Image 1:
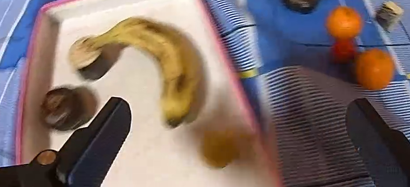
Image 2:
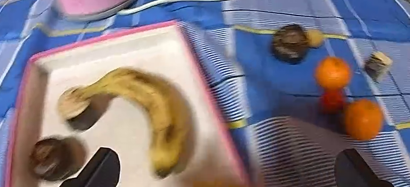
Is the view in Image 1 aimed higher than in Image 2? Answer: No.
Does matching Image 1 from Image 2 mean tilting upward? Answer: No.
